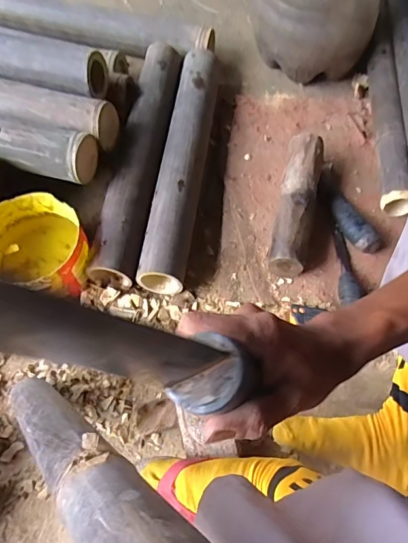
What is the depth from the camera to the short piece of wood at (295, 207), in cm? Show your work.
Opposite edges: (311, 133), (282, 279)
True span parallel to the image plane ≈ 25.0 cm
Apparent span = √((311 - 282)² + (279 - 133)²) = 149 px
Focal length ≈ 430 px
Depth = focal length × true span / apparent span = 430 × 25.0 / 149 = 72.1 cm
